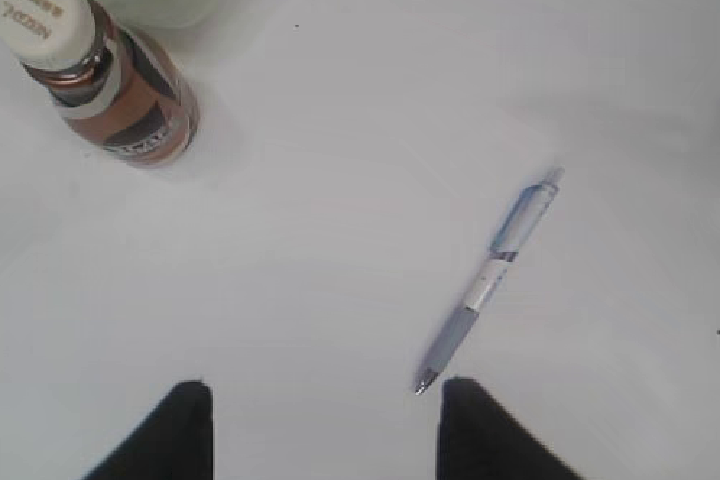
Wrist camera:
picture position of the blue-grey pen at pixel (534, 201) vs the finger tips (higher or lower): higher
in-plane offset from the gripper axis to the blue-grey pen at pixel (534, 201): right: 4.7 inches / down: 1.9 inches
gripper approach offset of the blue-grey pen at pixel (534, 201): 11.0 inches
